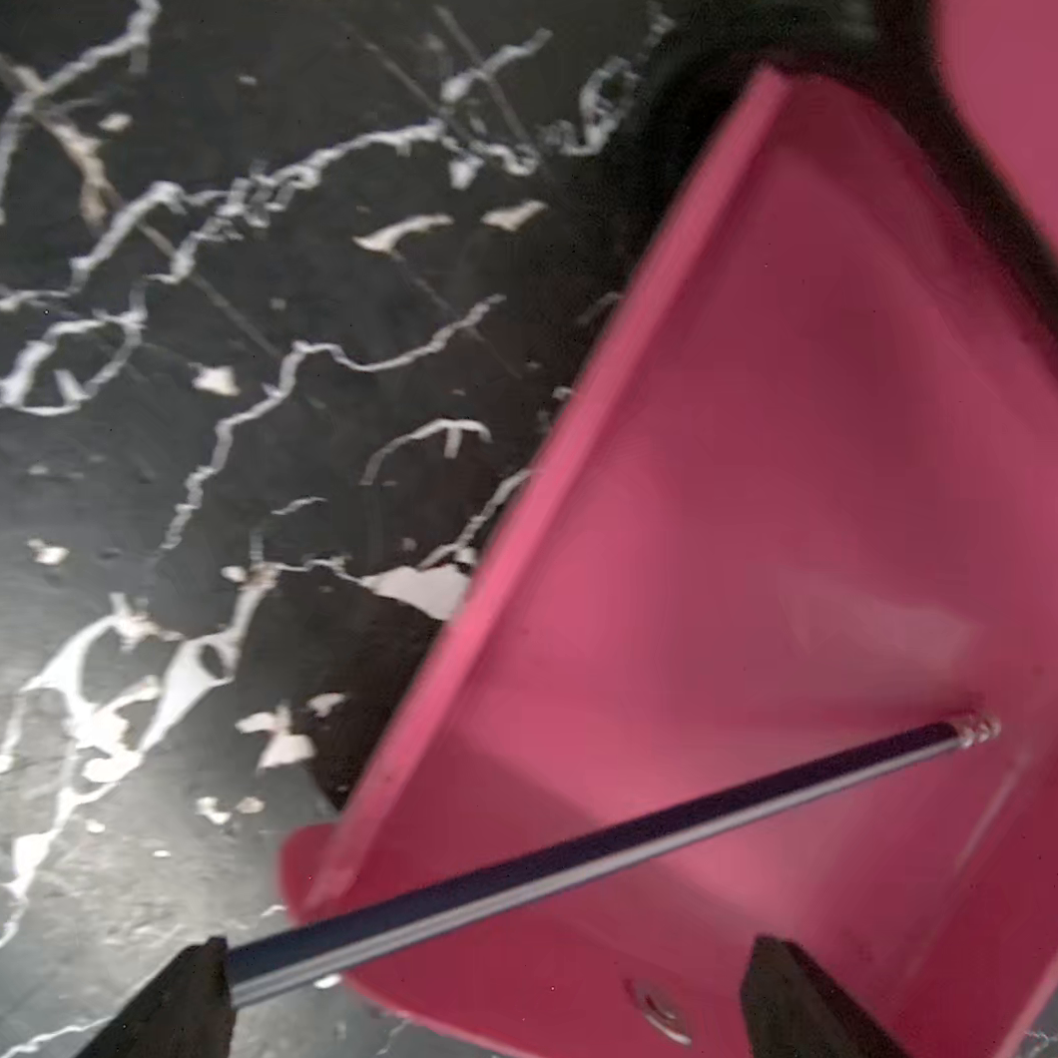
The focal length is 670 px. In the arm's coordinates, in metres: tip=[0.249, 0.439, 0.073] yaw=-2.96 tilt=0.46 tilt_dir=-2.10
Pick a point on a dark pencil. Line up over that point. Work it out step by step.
Dark pencil: pixel (600, 848)
Going straight down, the gripper lands at: (478, 934)
Offset right in the image ≈ 0.023 m
Offset up in the image ≈ 0.008 m
Image right, in the arm's axes = (cos(yaw), sin(yaw)) = (cos(-2.96), sin(-2.96)) = (-0.984, -0.181)
Image up, in the arm's axes = (-sin(yaw), cos(yaw)) = (0.181, -0.984)
Move = offset right × image right + offset up × image up = 0.023 × (-0.984, -0.181) + 0.008 × (0.181, -0.984) = (-0.021, -0.012) m
Goal = tip + move = (0.249, 0.439) + (-0.021, -0.012) = (0.228, 0.427) m
Length of the move = √((-0.021)² + (-0.012)²) = 0.024 m
Lined up before the move (within 0.02 m)? 0.024 ≥ 0.02, so no
